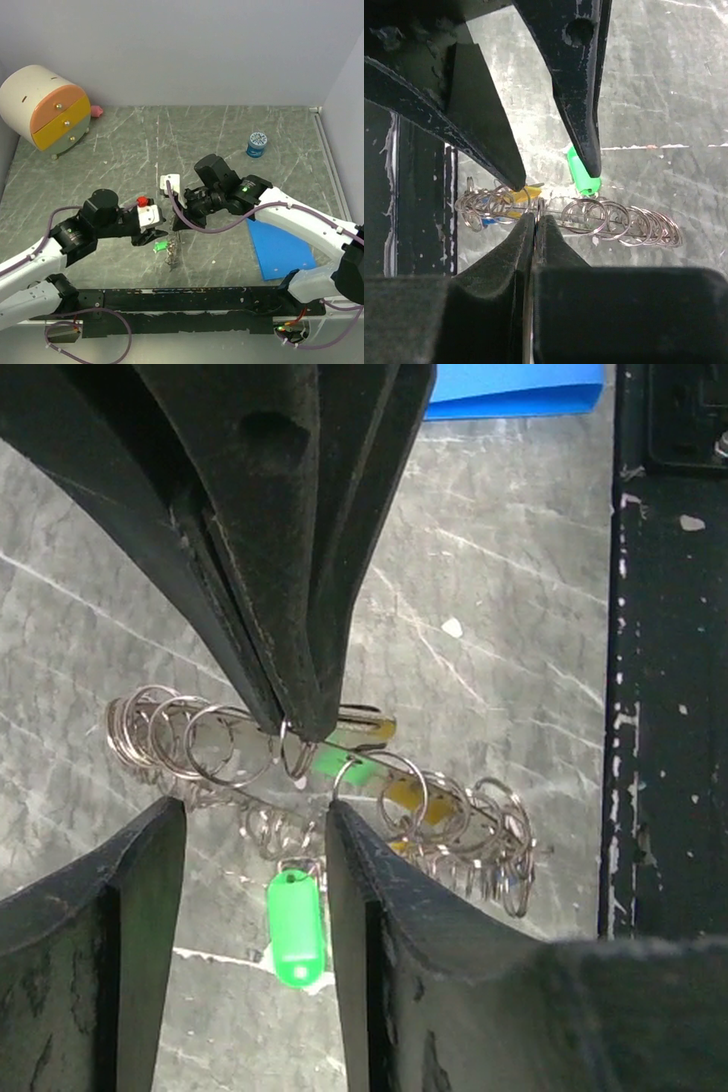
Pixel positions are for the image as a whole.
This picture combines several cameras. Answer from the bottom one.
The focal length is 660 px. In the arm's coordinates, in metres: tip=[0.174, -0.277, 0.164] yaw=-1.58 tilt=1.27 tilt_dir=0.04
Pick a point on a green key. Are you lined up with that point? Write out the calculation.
Green key: at (296, 929)
Going straight down, the gripper lands at: (316, 898)
Error right in the image ≈ -0.008 m
Error up in the image ≈ -0.013 m
Image right, in the arm's axes = (cos(yaw), sin(yaw)) = (cos(-1.58), sin(-1.58)) = (-0.009, -1.000)
Image up, in the arm's axes = (-sin(yaw), cos(yaw)) = (1.000, -0.009)
Move = error right × image right + error up × image up = -0.008 × (-0.009, -1.000) + (-0.013) × (1.000, -0.009) = (-0.013, 0.008) m
Target = tip + move = (0.174, -0.277) + (-0.013, 0.008) = (0.161, -0.269) m
Distance to move = √((-0.013)² + 0.008²) = 0.015 m
Lined up (within 0.02 m)? 0.015 < 0.02, so yes
